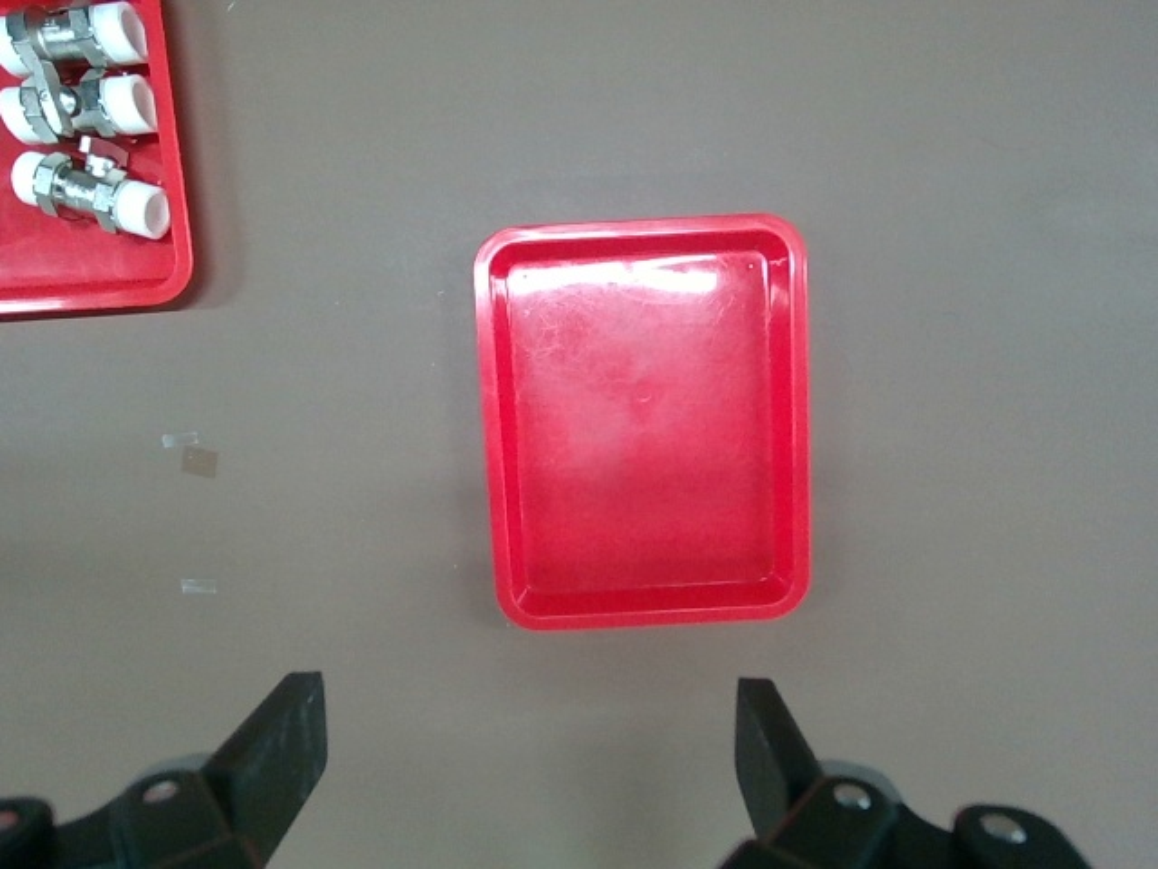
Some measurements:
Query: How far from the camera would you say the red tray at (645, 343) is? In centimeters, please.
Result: approx. 59.0 cm
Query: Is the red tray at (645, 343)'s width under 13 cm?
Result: no
